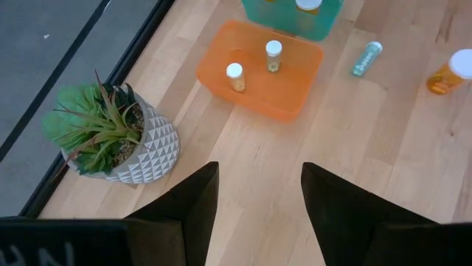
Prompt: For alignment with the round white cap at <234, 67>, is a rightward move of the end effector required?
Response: no

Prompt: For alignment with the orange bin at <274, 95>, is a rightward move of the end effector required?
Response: yes

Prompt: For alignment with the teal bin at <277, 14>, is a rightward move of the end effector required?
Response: yes

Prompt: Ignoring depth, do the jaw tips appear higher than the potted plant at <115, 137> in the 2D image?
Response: no

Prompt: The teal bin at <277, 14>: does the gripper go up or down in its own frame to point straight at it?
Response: up

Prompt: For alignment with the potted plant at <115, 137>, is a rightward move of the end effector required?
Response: no

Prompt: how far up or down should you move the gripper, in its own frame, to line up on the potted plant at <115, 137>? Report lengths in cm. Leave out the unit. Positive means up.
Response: -4.8

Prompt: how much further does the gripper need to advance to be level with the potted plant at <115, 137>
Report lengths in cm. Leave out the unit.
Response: 17.9

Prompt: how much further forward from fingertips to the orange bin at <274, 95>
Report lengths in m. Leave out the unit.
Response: 0.343

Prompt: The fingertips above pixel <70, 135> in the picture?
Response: no

